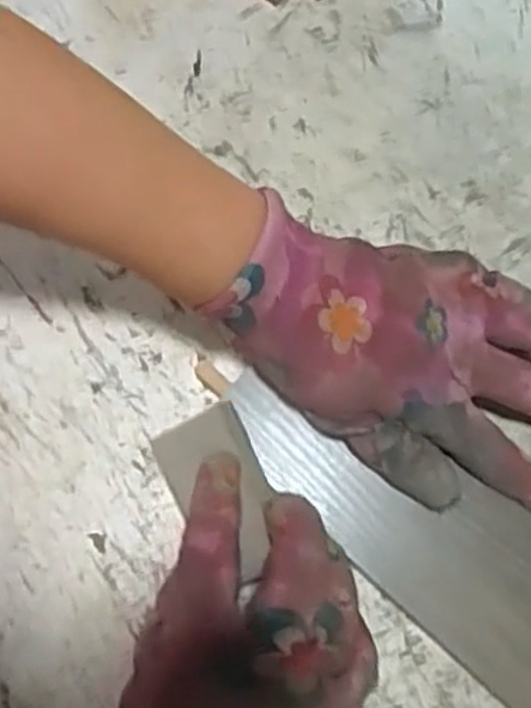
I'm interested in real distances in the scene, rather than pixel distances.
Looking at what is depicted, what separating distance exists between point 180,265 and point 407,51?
21.1cm

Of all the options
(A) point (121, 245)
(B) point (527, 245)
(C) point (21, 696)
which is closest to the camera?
(A) point (121, 245)

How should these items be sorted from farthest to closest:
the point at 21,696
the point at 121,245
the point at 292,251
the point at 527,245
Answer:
the point at 527,245 > the point at 21,696 > the point at 292,251 > the point at 121,245

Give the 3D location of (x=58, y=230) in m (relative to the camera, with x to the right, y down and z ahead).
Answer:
(-0.073, -0.044, 0.282)

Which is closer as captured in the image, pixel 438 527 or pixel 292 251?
pixel 292 251

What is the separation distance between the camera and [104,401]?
39.0 cm

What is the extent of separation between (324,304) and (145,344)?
0.340 ft

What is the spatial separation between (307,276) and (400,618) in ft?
0.510

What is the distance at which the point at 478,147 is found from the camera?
0.414 metres

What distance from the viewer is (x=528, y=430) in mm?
386

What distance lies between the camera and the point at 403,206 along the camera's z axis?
0.408 metres

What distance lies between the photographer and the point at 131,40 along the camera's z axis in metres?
0.429

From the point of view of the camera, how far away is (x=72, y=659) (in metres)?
0.365

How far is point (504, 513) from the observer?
0.367 metres

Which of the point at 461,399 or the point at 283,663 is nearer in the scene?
the point at 283,663

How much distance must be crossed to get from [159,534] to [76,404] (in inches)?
2.76

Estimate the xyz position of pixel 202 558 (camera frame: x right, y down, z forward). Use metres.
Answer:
(-0.023, 0.071, 0.307)

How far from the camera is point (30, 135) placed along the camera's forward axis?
25.1 cm

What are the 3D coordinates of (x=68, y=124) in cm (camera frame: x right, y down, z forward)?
(-6.6, -7.7, 26.4)

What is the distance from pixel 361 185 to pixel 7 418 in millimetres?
207

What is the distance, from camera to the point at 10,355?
396mm

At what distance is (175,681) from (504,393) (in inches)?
6.81

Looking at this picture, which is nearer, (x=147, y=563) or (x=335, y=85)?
(x=147, y=563)
